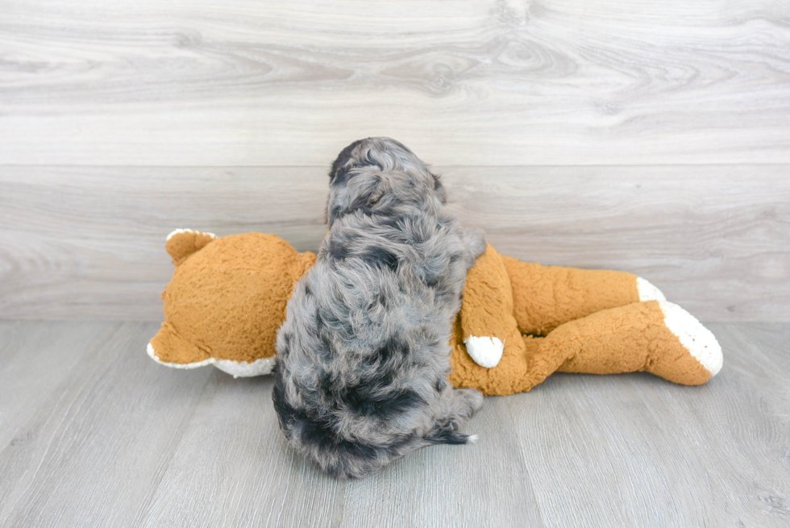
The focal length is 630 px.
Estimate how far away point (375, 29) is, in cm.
62.1
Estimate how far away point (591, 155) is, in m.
0.655
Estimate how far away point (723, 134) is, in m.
0.649
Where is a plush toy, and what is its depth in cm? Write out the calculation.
Pixel: (487, 322)
Edge pixels: (164, 298), (717, 342)
Apparent size = sqrt((717 - 164)^2 + (342 - 298)^2) = 555 px
True size: about 51.8 cm
Distance = focal length * true size / apparent size = 630 * 51.8 / 555 = 58.8 cm
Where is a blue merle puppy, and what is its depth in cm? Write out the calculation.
Pixel: (377, 319)
Edge pixels: (355, 476), (399, 143)
Apparent size = sqrt((399 - 355)^2 + (476 - 143)^2) = 336 px
True size: about 25.9 cm
Distance = focal length * true size / apparent size = 630 * 25.9 / 336 = 48.6 cm
